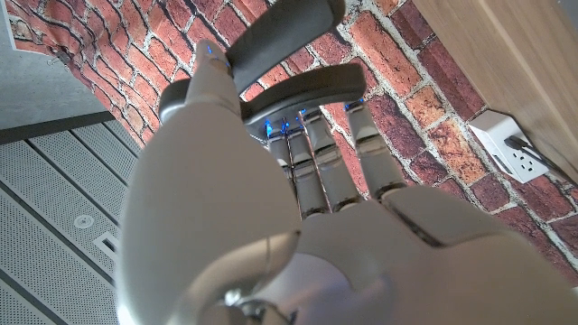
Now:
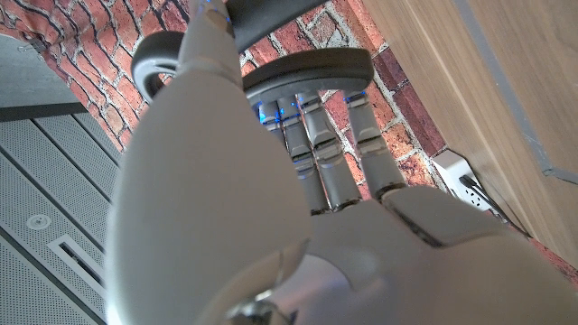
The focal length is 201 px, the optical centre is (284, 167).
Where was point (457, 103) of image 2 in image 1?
[500, 45]
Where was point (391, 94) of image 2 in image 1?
[415, 53]
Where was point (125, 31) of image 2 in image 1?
[134, 28]
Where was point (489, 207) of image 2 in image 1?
[544, 171]
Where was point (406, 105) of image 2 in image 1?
[434, 64]
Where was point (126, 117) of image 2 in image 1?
[145, 116]
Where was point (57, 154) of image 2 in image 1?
[93, 160]
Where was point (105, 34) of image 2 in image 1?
[118, 36]
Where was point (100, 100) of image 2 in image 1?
[121, 102]
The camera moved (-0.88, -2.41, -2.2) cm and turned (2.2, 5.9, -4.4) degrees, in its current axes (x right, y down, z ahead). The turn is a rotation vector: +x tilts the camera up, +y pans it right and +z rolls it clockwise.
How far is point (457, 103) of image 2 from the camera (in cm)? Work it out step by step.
Match in image 1: (500, 45)
Lens distortion: small, but non-square pixels can throw off triangulation
Estimated depth ≈ 34.6 cm
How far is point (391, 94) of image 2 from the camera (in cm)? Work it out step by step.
Match in image 1: (415, 53)
Lens distortion: small, but non-square pixels can throw off triangulation
Estimated depth ≈ 48.8 cm
